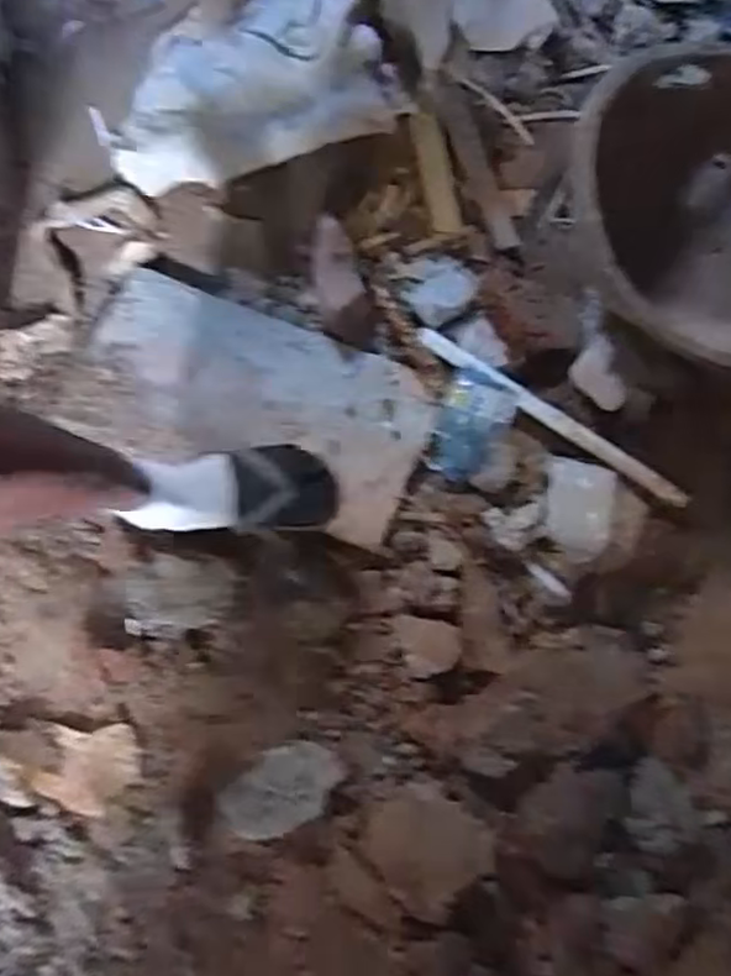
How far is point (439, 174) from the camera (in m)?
1.06
